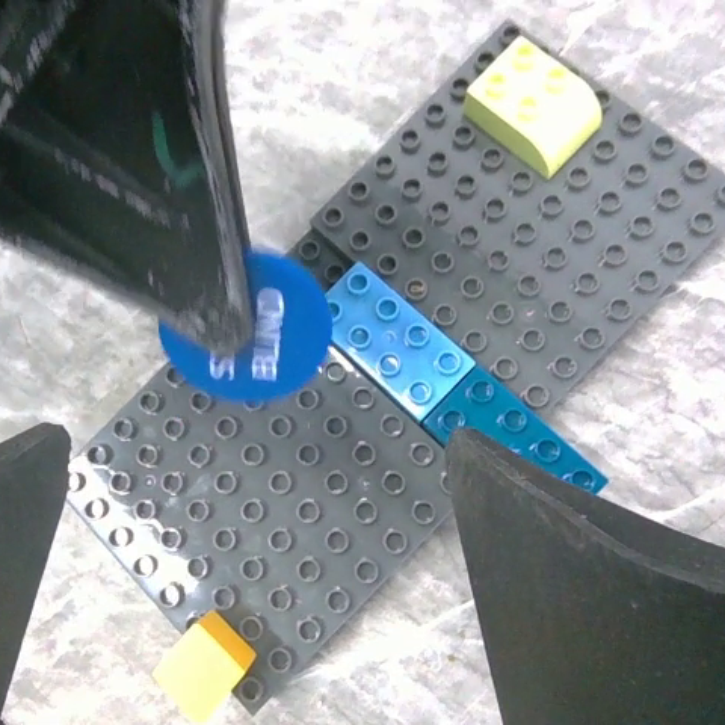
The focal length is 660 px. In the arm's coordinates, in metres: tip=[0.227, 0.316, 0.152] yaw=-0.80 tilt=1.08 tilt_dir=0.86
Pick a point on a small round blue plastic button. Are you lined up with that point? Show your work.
Small round blue plastic button: at (274, 366)
Going straight down, the gripper lands at: (317, 465)
Gap right in the image ≈ -0.002 m
Gap up in the image ≈ 0.025 m
Image right, in the arm's axes = (cos(yaw), sin(yaw)) = (cos(-0.80), sin(-0.80)) = (0.697, -0.717)
Image up, in the arm's axes = (-sin(yaw), cos(yaw)) = (0.717, 0.697)
Move = gap right * image right + gap up * image up = -0.002 * (0.697, -0.717) + 0.025 * (0.717, 0.697) = (0.017, 0.019) m
New position = tip + move = (0.227, 0.316) + (0.017, 0.019) = (0.244, 0.335) m
Distance to move = sqrt(0.017^2 + 0.019^2) = 0.025 m
Lined up (within 0.02 m)? 0.025 >= 0.02, so no
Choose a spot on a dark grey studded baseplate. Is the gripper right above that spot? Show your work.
Dark grey studded baseplate: at (532, 260)
Going straight down, the gripper lands at: (317, 465)
Gap right in the image ≈ 0.090 m
Gap up in the image ≈ 0.083 m
Image right, in the arm's axes = (cos(yaw), sin(yaw)) = (cos(-0.80), sin(-0.80)) = (0.697, -0.717)
Image up, in the arm's axes = (-sin(yaw), cos(yaw)) = (0.717, 0.697)
Move = gap right * image right + gap up * image up = 0.090 * (0.697, -0.717) + 0.083 * (0.717, 0.697) = (0.122, -0.007) m
New position = tip + move = (0.227, 0.316) + (0.122, -0.007) = (0.349, 0.309) m
Distance to move = sqrt(0.122^2 + (-0.007)^2) = 0.122 m
Lined up (within 0.02 m)? 0.122 >= 0.02, so no
